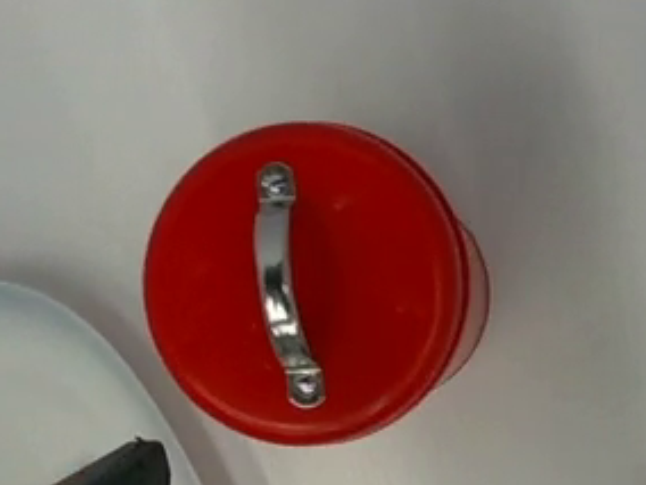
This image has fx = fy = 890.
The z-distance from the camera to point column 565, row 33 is 431 millimetres.
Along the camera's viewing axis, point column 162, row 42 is 483 millimetres out.
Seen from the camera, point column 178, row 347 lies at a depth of 300 millimetres.
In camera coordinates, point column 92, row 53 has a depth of 492 millimetres.
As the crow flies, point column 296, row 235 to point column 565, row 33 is 214 millimetres.
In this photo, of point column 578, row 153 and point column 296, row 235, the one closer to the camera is point column 296, row 235.
